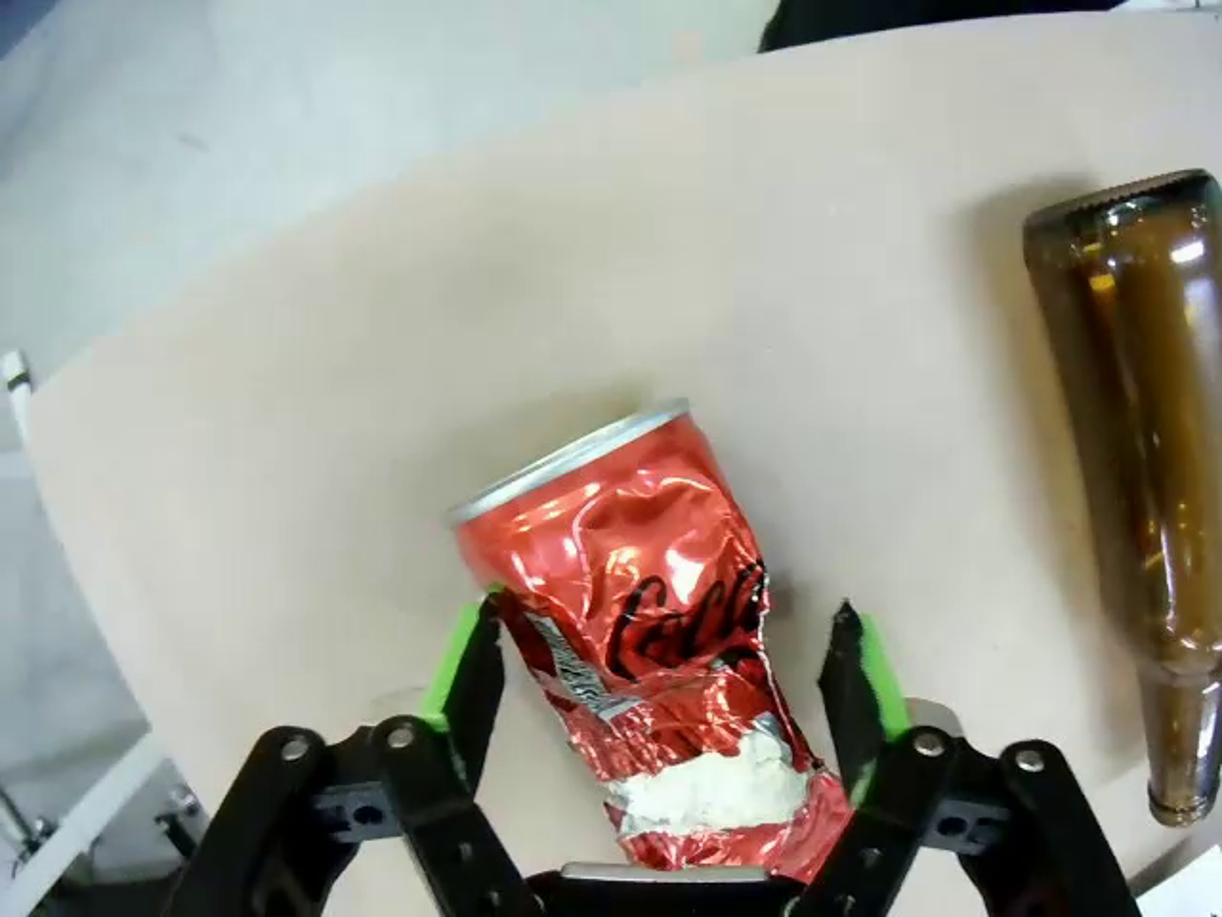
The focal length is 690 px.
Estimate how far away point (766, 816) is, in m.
0.13
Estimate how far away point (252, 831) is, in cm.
7.9
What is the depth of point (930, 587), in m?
0.16
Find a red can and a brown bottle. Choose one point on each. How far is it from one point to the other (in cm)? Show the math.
Red can: pixel (617, 543), depth ≈ 11.7 cm
Brown bottle: pixel (1121, 258), depth ≈ 10.3 cm
Offset in the image plane ≈ 11.0 cm
Depth offset = 11.7 - 10.3 = 1.4 cm
Distance = √(offset in the image plane² + depth offset²) = √(11.0² + 1.4²) = 11.1 cm
